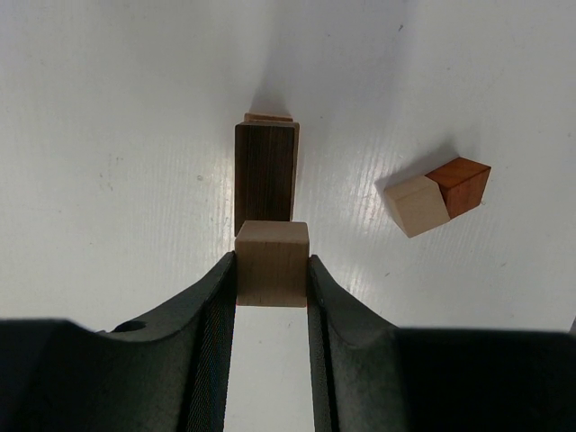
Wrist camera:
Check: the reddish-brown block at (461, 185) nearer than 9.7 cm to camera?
no
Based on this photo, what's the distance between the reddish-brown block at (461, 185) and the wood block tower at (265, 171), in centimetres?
The 3D distance between the reddish-brown block at (461, 185) and the wood block tower at (265, 171) comes to 12.5 cm.
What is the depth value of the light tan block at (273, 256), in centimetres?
Looking through the camera, the light tan block at (273, 256) is about 14.4 cm away.
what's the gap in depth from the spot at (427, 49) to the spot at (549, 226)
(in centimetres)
The spot at (549, 226) is farther from the camera than the spot at (427, 49) by 4.1 cm.
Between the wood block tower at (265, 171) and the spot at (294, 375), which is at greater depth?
Checking the wood block tower at (265, 171) against the spot at (294, 375), the farther from the camera turns out to be the spot at (294, 375).
